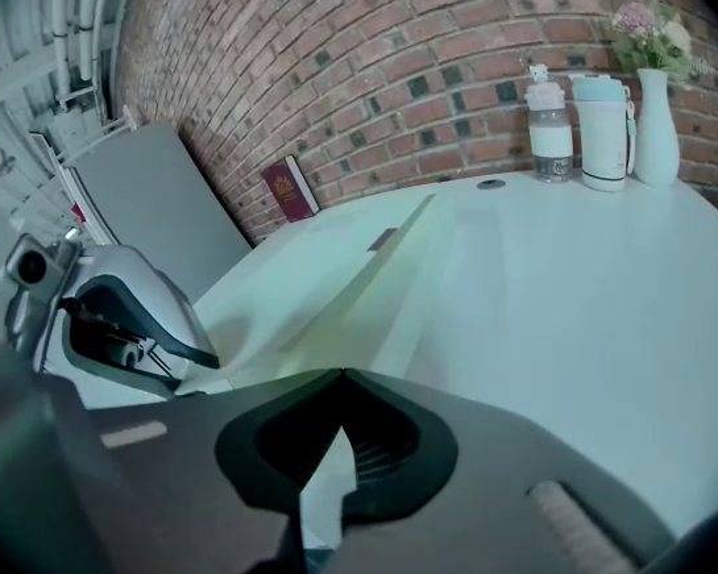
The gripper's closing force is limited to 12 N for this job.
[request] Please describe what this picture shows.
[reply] The picture shows a wide-angle view from a robot gripper over a pale table, with a dark red booklet, two drink bottles and a white vase of flowers standing near a wall.
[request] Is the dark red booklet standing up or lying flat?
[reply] Standing upright
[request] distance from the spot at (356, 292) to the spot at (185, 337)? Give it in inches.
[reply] 8.0
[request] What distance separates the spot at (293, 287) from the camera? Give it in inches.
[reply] 13.0
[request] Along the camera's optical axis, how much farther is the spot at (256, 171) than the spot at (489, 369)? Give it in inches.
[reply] 20.7
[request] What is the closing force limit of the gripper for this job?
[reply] 12 N
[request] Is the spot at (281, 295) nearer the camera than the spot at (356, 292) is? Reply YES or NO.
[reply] NO
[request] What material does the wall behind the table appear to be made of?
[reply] The wall appears to be made of brick.
